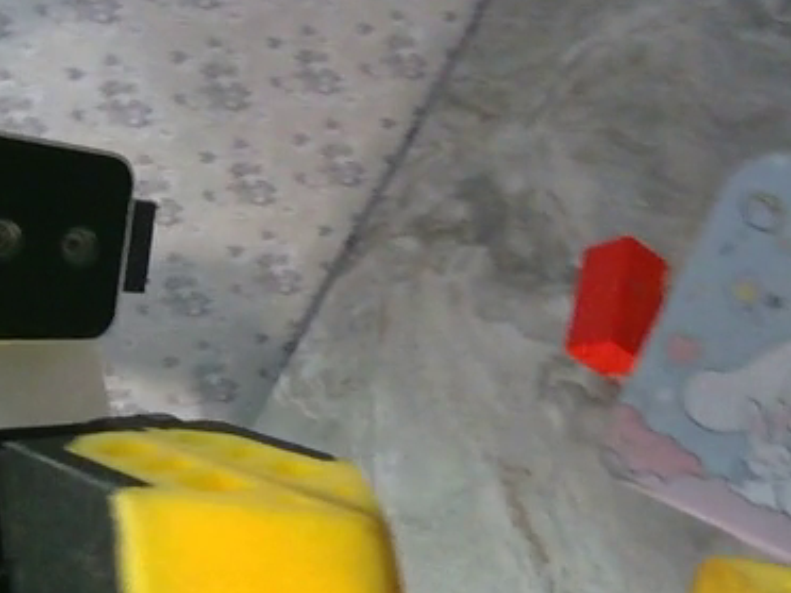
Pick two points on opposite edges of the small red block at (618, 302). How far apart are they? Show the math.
Physical span ≈ 6.6 cm
Endpoints: (604, 374), (631, 239)
Span in pixels = √((631 - 604)² + (374 - 239)²) = 138 px
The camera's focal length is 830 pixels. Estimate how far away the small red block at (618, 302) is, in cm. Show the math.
Depth = focal length · physical span / span in pixels = 830 · 6.6 / 138 = 39.7 cm
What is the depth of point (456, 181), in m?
0.624
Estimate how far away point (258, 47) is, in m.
0.702
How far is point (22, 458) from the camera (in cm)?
14.2
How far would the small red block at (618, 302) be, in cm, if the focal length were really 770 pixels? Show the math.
Depth = focal length · physical span / span in pixels = 770 · 6.6 / 138 = 36.8 cm
